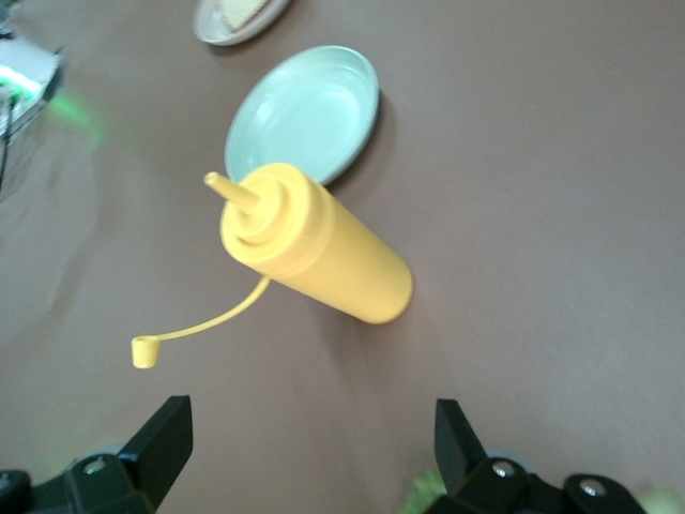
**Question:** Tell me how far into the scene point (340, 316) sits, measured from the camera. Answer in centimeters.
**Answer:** I'd estimate 37.2 cm.

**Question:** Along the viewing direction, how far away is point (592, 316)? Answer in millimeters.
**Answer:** 278 mm, roughly.

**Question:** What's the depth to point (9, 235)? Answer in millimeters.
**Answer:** Maybe 784 mm.

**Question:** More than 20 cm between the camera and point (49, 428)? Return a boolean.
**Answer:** True

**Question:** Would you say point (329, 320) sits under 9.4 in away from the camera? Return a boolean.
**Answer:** False

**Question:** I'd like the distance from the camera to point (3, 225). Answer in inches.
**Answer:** Looks like 32.1 in.

